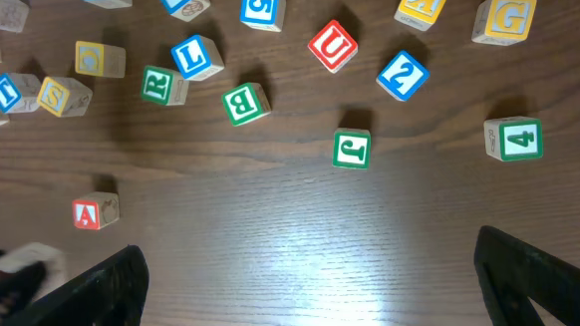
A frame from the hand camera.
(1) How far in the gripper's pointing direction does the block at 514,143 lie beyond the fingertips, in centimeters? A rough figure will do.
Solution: Around 16 centimeters forward.
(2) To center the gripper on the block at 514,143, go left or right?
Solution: Right for the block at 514,143.
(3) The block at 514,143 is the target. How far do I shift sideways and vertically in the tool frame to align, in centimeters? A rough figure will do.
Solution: Move the gripper 17 centimeters right and 3 centimeters down.
